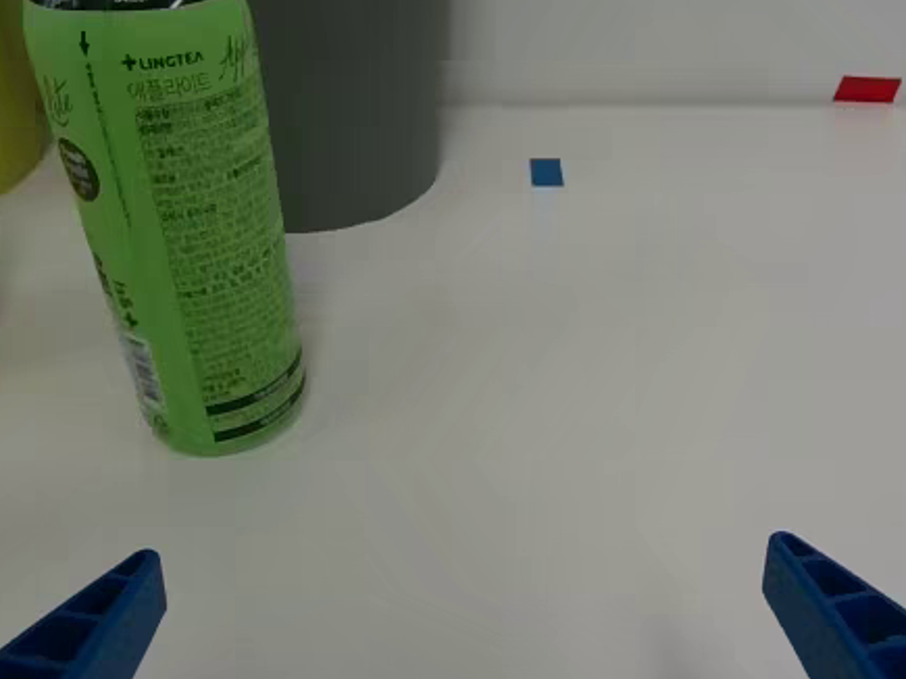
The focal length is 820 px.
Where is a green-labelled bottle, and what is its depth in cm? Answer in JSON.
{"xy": [161, 130], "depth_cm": 22.8}
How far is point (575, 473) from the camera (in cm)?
30.0
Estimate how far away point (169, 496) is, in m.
0.291
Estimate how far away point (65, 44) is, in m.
0.213
